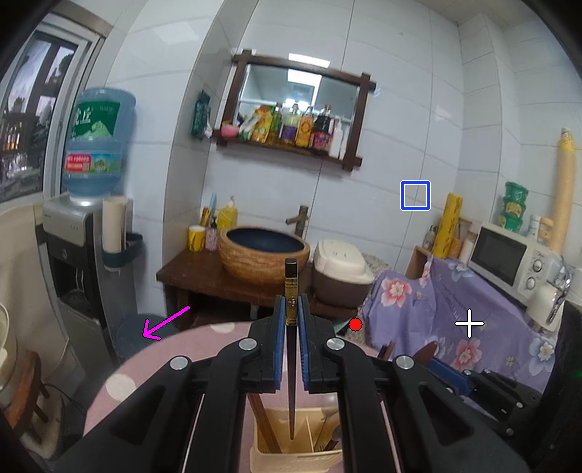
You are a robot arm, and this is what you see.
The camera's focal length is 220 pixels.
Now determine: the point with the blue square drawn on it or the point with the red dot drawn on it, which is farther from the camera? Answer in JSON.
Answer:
{"answer": "point with the blue square drawn on it"}
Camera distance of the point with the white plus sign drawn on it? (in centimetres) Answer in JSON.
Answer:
{"answer_cm": 66.5}
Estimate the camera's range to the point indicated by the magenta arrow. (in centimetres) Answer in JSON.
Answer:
{"answer_cm": 71.5}
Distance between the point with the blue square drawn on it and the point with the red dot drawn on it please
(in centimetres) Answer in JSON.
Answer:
{"answer_cm": 84.4}
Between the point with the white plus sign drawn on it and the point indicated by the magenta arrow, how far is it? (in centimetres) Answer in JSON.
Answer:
{"answer_cm": 134.9}
